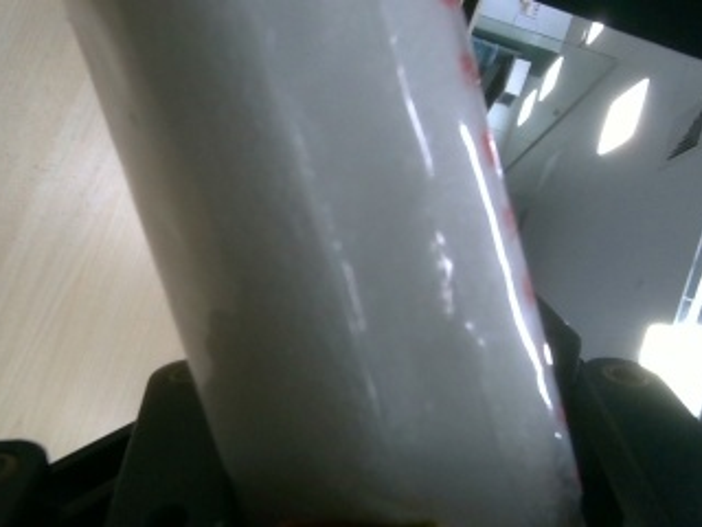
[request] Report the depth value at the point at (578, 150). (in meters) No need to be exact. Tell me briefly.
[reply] The camera sees the point at (578, 150) at a depth of 3.25 meters.
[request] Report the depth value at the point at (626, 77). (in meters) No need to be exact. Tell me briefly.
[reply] The camera sees the point at (626, 77) at a depth of 3.04 meters.
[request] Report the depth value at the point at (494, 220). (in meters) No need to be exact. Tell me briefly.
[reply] The camera sees the point at (494, 220) at a depth of 0.06 meters.
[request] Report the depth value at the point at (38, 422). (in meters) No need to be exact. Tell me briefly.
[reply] The camera sees the point at (38, 422) at a depth of 0.30 meters.
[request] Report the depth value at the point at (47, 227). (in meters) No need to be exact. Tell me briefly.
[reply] The camera sees the point at (47, 227) at a depth of 0.25 meters.
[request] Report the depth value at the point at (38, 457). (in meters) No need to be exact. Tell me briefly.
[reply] The camera sees the point at (38, 457) at a depth of 0.06 meters.
